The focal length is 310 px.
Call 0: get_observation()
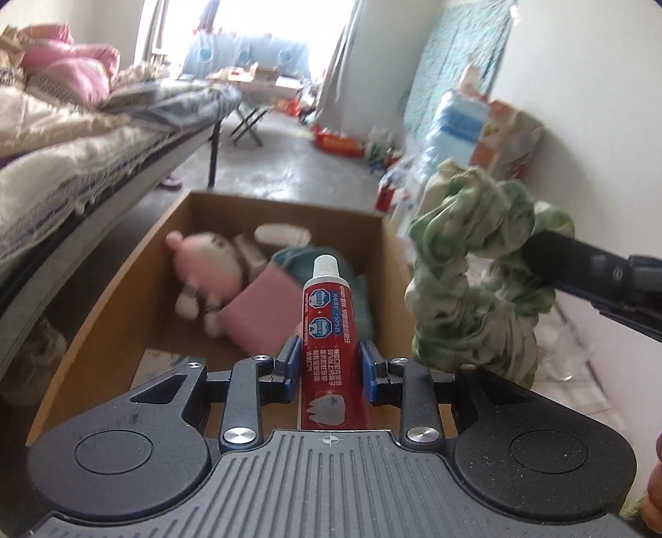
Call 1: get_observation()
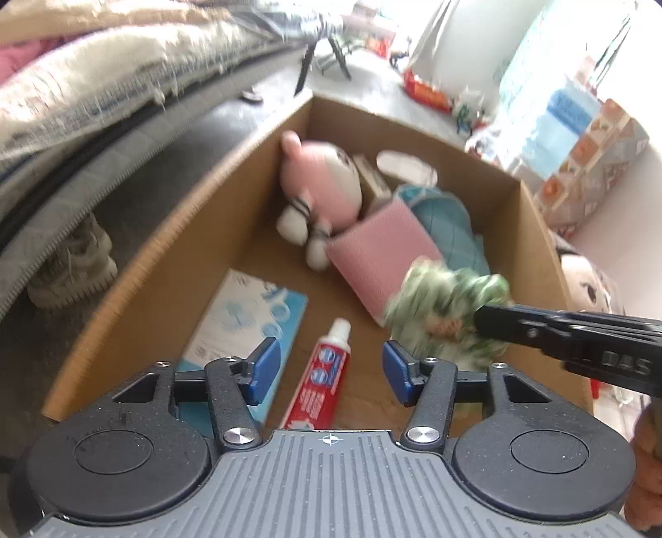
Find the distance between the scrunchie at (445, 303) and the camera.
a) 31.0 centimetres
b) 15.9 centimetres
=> b)
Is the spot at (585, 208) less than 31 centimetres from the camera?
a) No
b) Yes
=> a)
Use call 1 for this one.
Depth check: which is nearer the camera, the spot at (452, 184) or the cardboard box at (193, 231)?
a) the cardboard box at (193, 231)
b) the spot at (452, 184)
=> a)
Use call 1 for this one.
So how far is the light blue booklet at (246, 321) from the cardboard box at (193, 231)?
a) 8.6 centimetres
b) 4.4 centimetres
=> a)
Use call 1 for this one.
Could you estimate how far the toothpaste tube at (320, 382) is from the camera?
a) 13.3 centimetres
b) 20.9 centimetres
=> b)
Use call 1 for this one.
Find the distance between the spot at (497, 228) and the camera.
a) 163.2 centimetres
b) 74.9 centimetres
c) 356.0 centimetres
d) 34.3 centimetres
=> d)
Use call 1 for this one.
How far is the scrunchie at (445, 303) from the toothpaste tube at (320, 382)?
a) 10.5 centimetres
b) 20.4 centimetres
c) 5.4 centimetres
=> a)
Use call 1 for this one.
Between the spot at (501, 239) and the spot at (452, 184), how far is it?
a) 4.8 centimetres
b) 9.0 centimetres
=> b)
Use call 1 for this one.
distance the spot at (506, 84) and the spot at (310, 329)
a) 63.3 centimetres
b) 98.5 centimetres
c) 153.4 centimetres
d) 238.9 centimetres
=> d)
